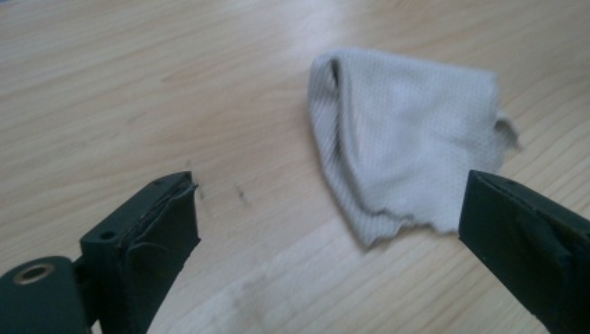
As for pixel <202, 248> and pixel <380, 84>, the farther away is pixel <380, 84>.
As for pixel <152, 272> and pixel <479, 153>, the farther away is pixel <479, 153>.
As for pixel <105, 228> and pixel <388, 146>, the farther away is pixel <388, 146>.
The actual distance between pixel <388, 146> and pixel <152, 272> is close to 6.5 inches.
The camera's distance to pixel <259, 155> comes out to 7.7 inches.
The actual distance between pixel <105, 228> and pixel <479, 153> is close to 8.2 inches.
